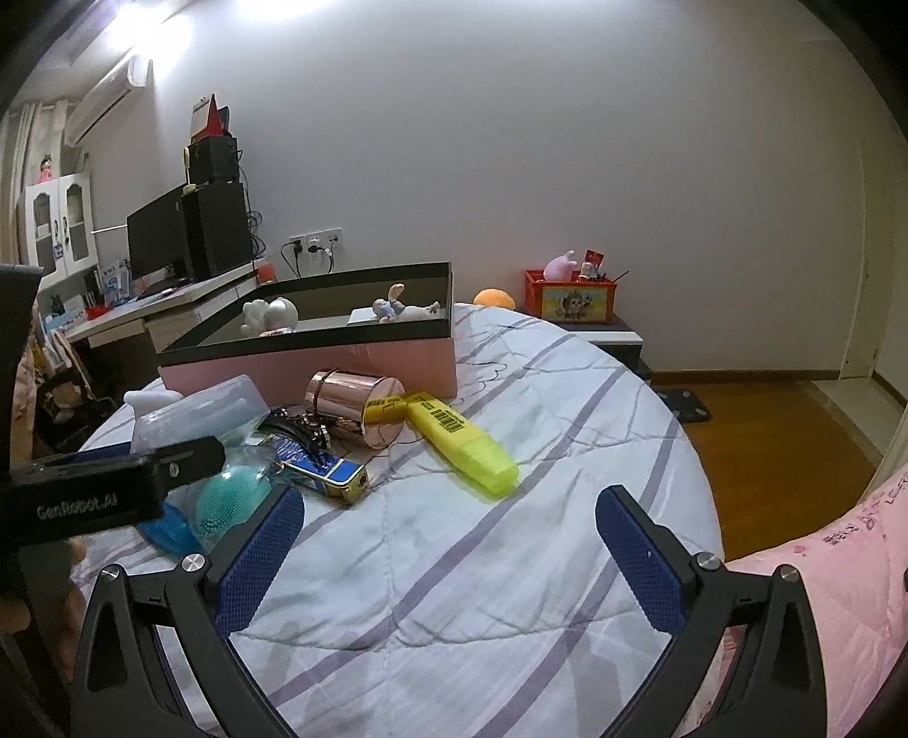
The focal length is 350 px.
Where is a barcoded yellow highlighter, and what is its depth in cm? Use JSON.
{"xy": [465, 444], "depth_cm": 18.0}
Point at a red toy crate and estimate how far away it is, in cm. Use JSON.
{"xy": [578, 301], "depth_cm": 115.2}
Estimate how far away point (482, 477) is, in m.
0.167
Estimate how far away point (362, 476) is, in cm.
17.6
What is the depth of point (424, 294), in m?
0.430
